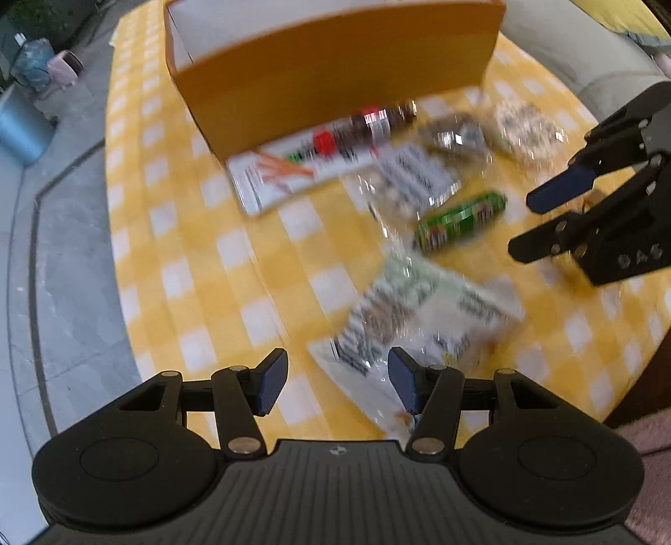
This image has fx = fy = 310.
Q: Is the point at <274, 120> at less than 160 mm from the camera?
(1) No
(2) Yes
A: (1) No
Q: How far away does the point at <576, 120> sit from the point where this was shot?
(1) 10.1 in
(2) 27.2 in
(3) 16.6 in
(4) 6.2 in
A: (1) 10.1 in
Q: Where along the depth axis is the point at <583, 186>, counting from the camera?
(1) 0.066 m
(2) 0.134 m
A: (2) 0.134 m
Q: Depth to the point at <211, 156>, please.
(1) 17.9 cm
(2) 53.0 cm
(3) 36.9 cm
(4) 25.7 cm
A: (4) 25.7 cm
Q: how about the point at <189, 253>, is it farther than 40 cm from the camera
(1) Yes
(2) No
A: (2) No
